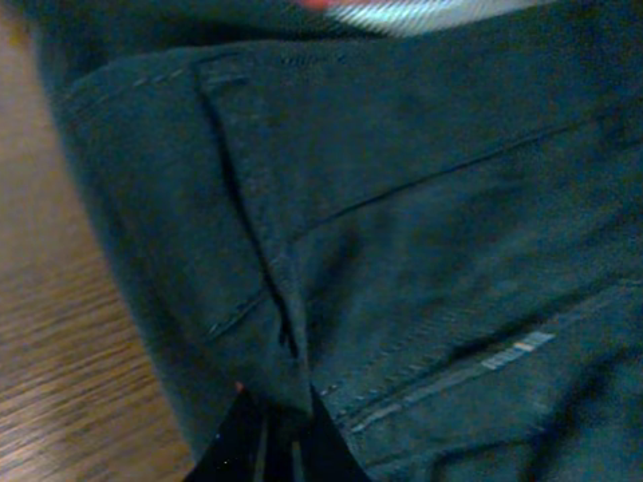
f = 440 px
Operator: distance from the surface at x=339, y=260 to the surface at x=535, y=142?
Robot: roughly 12.0 centimetres
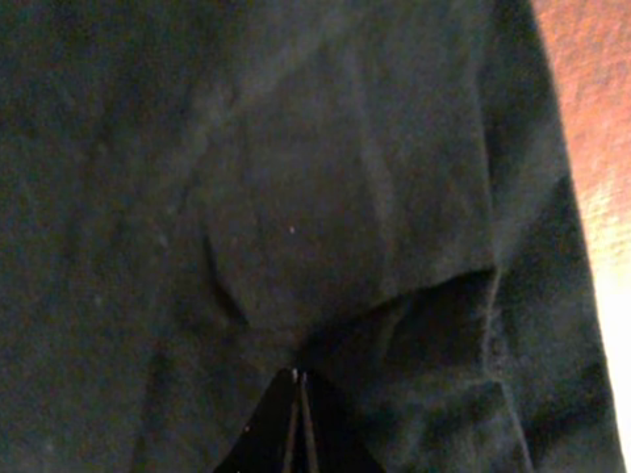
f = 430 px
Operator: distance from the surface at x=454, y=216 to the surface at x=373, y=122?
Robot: roughly 2.8 centimetres
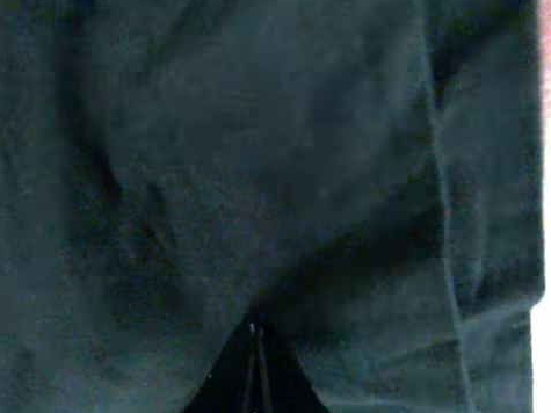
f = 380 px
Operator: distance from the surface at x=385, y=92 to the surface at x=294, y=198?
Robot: roughly 3.1 centimetres
